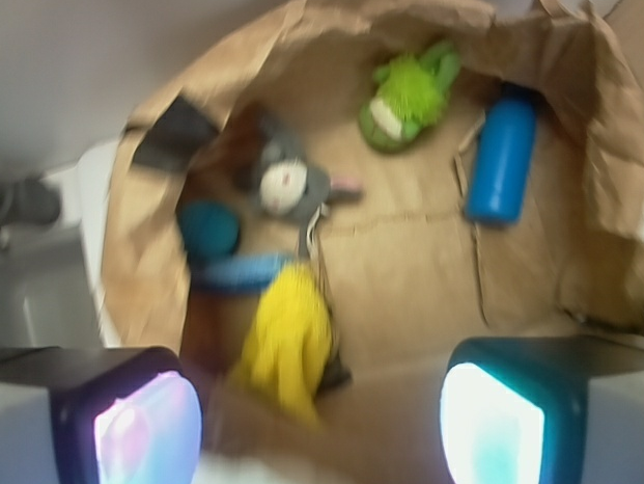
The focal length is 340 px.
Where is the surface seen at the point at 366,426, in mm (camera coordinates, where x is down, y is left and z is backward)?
(124, -30, -226)

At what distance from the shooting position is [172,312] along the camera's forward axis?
0.448 ft

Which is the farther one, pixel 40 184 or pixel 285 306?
pixel 40 184

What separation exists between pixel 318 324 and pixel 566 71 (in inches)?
7.11

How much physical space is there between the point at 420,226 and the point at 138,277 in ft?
0.575

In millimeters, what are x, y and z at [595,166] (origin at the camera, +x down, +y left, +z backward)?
(-36, -131, -159)

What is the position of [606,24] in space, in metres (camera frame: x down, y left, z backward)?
(-0.093, -0.122, -0.132)

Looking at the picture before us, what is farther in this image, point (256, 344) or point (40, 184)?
point (40, 184)

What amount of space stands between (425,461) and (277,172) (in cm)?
21.3

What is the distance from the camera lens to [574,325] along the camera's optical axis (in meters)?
0.223

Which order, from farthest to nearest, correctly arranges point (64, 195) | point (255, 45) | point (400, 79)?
point (64, 195) → point (400, 79) → point (255, 45)

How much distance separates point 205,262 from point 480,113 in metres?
0.213

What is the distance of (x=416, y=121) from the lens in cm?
20.7

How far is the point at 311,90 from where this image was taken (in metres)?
0.223

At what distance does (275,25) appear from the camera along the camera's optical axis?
0.148 m

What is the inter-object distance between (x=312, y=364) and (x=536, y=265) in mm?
166

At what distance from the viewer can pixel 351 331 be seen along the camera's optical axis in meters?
0.230

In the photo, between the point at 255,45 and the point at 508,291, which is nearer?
the point at 255,45

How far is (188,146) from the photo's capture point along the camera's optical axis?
0.474 ft

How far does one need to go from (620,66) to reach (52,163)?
368 mm

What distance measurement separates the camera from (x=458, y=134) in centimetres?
24.0

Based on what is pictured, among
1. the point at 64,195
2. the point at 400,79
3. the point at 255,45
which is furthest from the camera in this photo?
the point at 64,195

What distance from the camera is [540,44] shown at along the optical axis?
0.512ft
